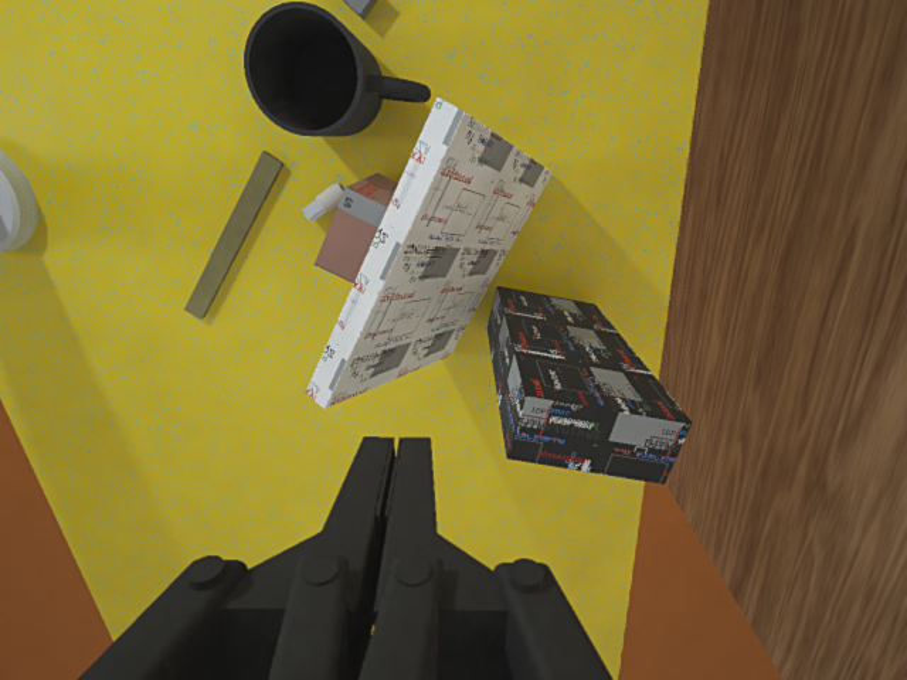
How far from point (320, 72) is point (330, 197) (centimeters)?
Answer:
8
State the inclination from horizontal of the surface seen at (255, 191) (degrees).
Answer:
1
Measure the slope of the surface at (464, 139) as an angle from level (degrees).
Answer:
63
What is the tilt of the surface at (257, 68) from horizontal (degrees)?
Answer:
90
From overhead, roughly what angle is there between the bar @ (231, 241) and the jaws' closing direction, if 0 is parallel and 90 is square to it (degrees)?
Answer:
57
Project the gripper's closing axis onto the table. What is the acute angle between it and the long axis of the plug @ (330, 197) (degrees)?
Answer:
36
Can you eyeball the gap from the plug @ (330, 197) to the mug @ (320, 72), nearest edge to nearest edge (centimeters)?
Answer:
3
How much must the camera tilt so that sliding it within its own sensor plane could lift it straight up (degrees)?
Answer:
67
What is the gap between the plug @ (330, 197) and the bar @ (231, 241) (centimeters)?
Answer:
3
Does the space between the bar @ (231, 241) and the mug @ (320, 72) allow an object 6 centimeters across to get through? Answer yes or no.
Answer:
no
